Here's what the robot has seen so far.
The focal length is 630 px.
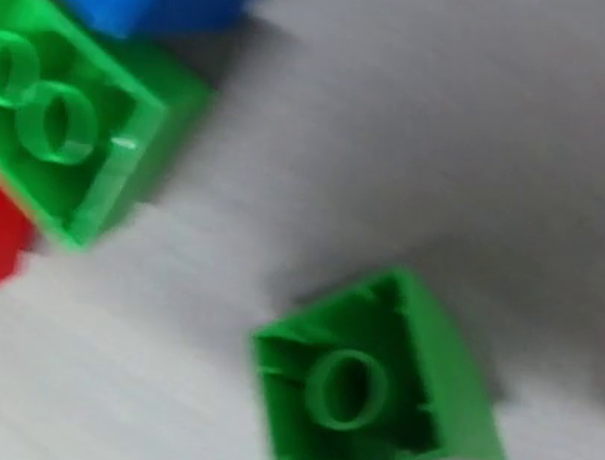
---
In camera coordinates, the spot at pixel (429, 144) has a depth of 10.1cm.
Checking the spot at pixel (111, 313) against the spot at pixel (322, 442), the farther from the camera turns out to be the spot at pixel (111, 313).
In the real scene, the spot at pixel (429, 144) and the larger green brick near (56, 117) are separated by 6.2cm, point to point.
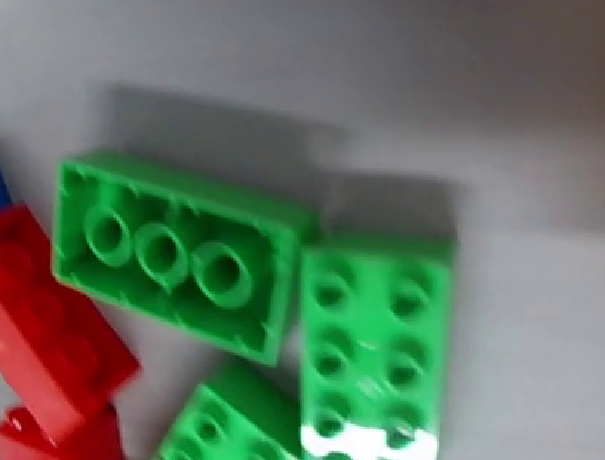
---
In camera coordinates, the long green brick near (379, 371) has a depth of 12.6cm.
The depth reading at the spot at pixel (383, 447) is 13.1cm.
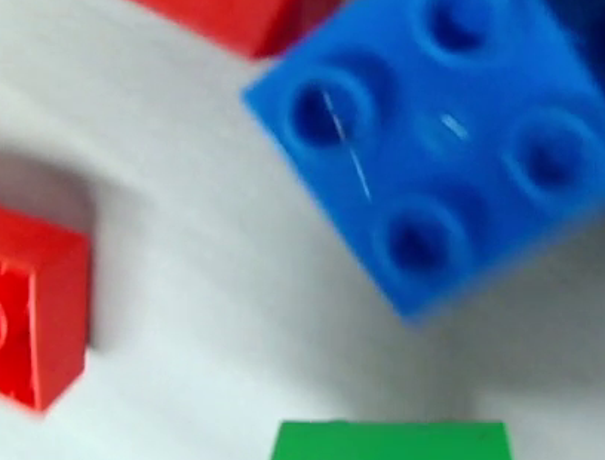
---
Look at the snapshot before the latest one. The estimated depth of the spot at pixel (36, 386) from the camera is 15.4cm.
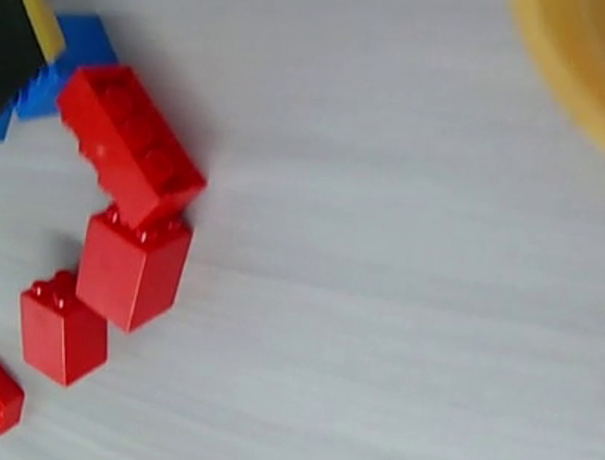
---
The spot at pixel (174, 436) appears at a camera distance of 28.9cm.
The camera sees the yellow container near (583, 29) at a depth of 16.6cm.
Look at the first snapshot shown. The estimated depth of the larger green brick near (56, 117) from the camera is 9.8cm.
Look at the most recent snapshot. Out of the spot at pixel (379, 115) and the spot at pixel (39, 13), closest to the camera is the spot at pixel (39, 13).
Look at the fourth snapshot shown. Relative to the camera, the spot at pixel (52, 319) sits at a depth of 25.9cm.
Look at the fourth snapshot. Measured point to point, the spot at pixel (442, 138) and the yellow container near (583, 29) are 5.9cm apart.
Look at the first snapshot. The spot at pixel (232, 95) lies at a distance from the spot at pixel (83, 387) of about 8.0cm.
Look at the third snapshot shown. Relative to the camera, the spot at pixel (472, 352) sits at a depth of 10.8cm.
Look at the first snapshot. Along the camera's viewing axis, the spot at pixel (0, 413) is 15.6cm out.
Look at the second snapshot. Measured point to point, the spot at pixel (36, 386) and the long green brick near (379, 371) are 9.4cm apart.
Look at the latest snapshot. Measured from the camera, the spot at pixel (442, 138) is 20.0cm away.
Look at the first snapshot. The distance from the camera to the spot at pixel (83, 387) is 14.1cm.
